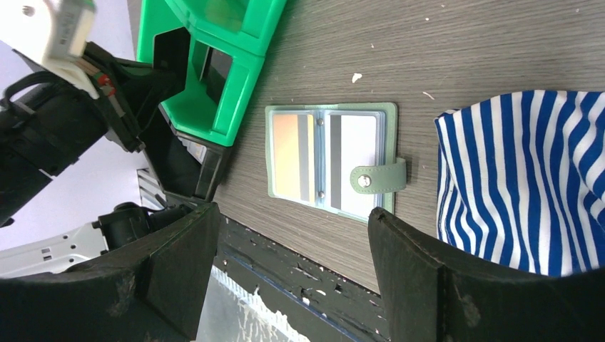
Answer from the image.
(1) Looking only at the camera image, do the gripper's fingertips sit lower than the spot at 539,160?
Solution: Yes.
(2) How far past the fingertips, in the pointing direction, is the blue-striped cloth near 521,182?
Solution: I'd say 0.016m.
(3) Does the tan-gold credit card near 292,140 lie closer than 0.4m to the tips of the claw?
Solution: Yes
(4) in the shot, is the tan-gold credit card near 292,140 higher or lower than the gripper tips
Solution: In the shot, the tan-gold credit card near 292,140 appears higher than the gripper tips.
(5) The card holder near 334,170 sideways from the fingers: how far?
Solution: Looks like 0.036m right.
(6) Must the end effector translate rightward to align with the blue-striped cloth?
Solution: Yes
